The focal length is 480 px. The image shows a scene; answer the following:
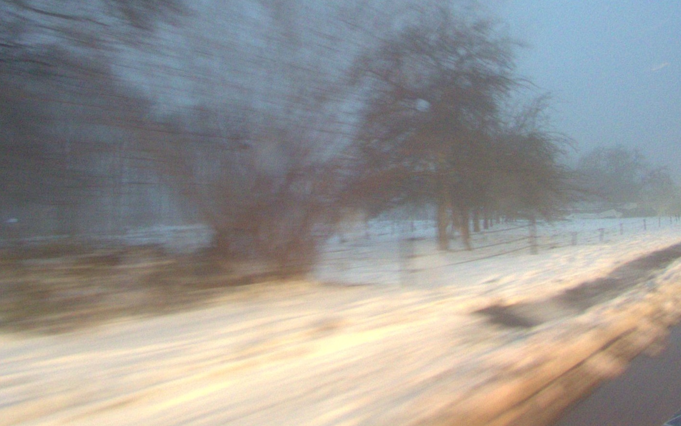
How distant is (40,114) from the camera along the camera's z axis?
334 centimetres

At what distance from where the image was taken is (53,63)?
3191 millimetres

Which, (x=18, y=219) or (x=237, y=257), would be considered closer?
(x=237, y=257)

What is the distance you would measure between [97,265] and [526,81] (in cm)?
1288

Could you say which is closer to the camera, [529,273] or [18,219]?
[529,273]

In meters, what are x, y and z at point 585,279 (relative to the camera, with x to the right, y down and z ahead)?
(4.02, 1.04, 8.49)

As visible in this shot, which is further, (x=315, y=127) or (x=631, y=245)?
(x=631, y=245)

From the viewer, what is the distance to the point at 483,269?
9.00 m

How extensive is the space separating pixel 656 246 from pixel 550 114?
9.78 meters

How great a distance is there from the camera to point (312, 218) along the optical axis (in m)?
6.74

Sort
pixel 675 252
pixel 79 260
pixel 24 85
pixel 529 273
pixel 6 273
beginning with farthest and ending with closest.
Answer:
1. pixel 675 252
2. pixel 529 273
3. pixel 79 260
4. pixel 6 273
5. pixel 24 85

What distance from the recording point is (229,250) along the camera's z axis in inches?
247

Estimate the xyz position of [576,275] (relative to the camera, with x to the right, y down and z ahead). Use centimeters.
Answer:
(392, 99, 854)

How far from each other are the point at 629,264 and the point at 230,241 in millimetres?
7912

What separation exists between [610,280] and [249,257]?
6.11 m

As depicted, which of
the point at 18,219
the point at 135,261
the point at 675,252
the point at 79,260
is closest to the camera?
the point at 79,260

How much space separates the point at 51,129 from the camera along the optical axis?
3388 mm

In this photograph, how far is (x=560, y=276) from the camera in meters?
8.35

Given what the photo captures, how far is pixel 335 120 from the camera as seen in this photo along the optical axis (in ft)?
23.8

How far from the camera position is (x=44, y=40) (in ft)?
11.0

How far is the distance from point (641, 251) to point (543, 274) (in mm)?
4526

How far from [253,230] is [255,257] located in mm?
372

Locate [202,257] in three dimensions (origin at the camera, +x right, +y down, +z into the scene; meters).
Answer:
(-1.82, 0.57, 6.15)
